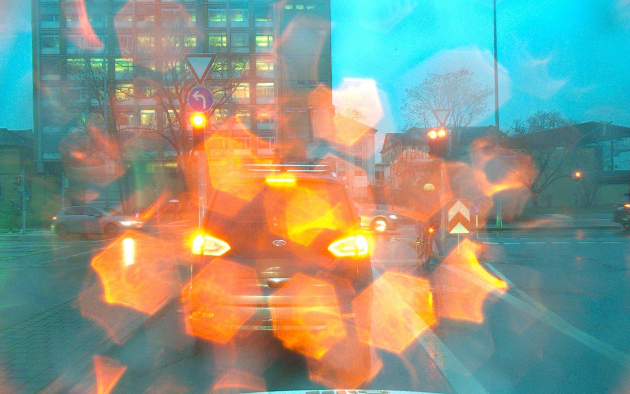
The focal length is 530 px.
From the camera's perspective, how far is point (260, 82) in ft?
41.6

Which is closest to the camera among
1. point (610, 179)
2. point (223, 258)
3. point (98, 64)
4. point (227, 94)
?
point (223, 258)

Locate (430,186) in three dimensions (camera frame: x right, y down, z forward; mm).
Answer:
(2599, -161, 12505)

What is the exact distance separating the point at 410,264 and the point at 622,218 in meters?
12.8

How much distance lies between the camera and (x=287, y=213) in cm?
473

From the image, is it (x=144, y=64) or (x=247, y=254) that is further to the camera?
(x=144, y=64)

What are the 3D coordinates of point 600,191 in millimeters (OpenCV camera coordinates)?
(29122, -229, 55023)

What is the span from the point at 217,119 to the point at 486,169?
6.44 meters

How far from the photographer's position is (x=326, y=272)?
15.5 feet

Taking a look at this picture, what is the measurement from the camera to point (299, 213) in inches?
185

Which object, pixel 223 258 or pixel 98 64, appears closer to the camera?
pixel 223 258

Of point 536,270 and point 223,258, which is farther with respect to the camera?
point 536,270

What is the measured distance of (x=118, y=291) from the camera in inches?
299

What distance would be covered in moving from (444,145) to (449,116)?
10.7 feet

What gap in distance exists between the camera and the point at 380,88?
1567 cm

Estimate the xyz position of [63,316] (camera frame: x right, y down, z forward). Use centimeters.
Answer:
(-301, 137, 619)

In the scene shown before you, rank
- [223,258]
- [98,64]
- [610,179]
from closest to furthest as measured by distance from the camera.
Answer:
1. [223,258]
2. [98,64]
3. [610,179]

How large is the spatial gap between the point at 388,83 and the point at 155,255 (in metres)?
8.04

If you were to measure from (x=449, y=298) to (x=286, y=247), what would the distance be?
8470mm

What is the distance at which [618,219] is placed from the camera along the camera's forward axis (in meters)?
20.9

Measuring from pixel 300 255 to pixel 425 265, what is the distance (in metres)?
8.32

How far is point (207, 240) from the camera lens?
4.80m

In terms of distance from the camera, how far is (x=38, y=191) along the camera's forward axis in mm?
64695
